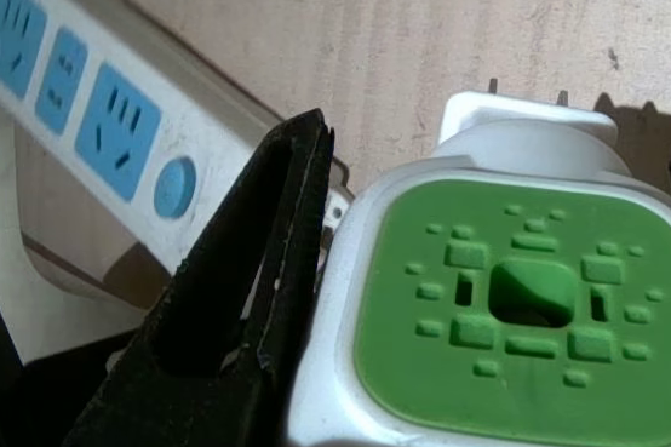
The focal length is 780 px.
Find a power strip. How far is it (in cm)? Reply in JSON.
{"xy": [132, 112], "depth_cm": 25.3}
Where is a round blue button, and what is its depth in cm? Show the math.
Pixel: (175, 181)
Edges: (165, 217), (185, 156)
Size in the image = sqrt((185 - 165)**2 + (217 - 156)**2) = 64 px
Actual size ~ 2.1 cm
Distance = focal length * actual size / size in the image = 780 * 2.1 / 64 = 25.6 cm
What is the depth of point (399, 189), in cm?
9.0
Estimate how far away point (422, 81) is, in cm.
22.0
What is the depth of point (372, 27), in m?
0.229
